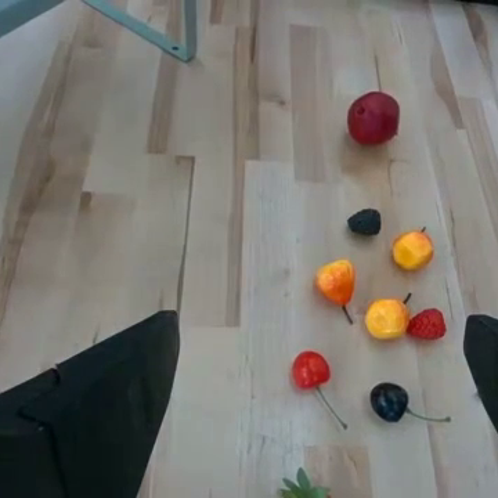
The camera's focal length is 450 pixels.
Right now, the dark berry near (364, 223) is 26.2 cm from the gripper tips.
From the end effector fingertips to the red apple near (372, 115) it is 32.0 cm.
Straight-line range from the fingertips to the strawberry near (425, 327): 23.8 cm.
